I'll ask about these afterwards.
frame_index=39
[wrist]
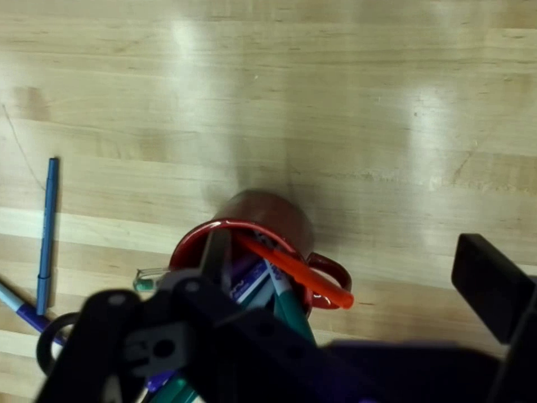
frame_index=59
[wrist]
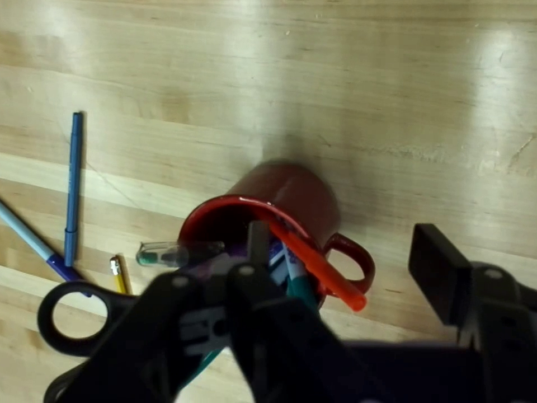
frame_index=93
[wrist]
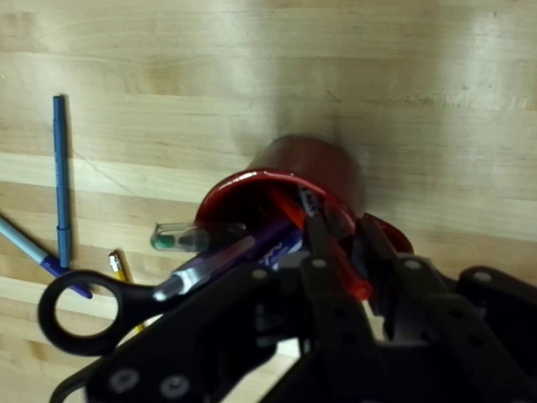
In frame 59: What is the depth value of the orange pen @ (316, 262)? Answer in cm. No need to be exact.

20 cm.

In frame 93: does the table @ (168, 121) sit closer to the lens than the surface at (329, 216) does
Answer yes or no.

No.

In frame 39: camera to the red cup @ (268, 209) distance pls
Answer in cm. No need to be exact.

28 cm.

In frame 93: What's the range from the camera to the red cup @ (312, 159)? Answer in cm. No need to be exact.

22 cm.

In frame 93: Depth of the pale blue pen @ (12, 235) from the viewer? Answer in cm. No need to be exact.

36 cm.

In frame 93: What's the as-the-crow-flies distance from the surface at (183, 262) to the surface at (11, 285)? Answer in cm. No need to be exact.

20 cm.

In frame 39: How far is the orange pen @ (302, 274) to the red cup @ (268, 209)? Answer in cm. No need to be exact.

7 cm.

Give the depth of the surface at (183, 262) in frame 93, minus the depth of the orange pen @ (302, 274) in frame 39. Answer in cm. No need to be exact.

11 cm.

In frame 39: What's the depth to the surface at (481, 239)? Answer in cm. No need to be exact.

15 cm.

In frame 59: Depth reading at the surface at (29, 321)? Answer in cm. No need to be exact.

46 cm.

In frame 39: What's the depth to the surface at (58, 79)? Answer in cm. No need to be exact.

32 cm.

